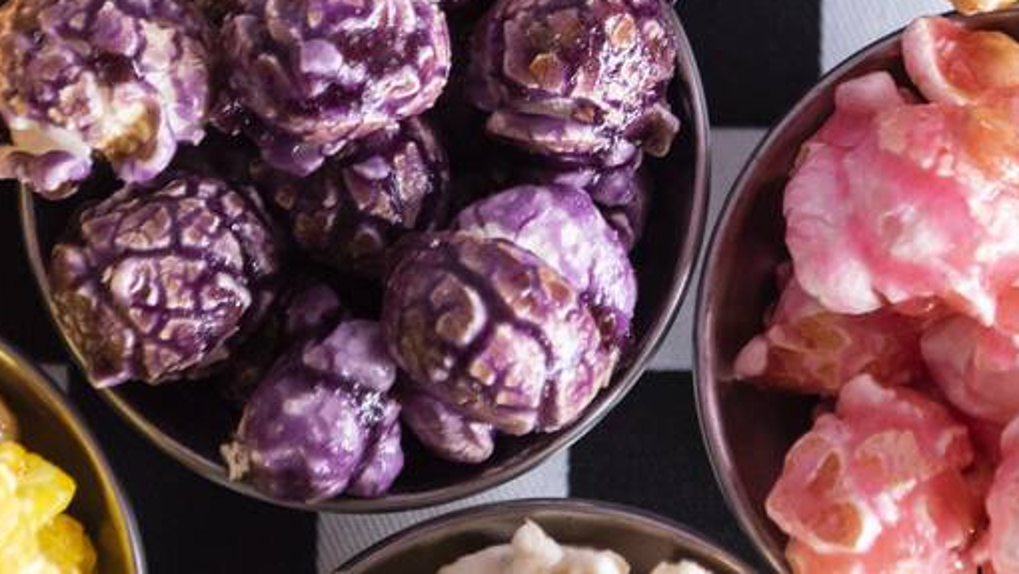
1. Give me the depth of the bowl at (656, 253).
29.5 cm
2. From the bowl at (656, 253), how far is the bowl of purple popcorn at (358, 161)?
3.8 cm
3. What is the distance between the pink popcorn at (914, 205) and the metal bowl rim at (606, 395), measured point to point?
4.0 cm
4. Could you estimate how far the pink popcorn at (914, 205) is from the camera?
27.8 cm
5. How far away from the viewer does the purple popcorn at (584, 53) sit?
27.8 cm
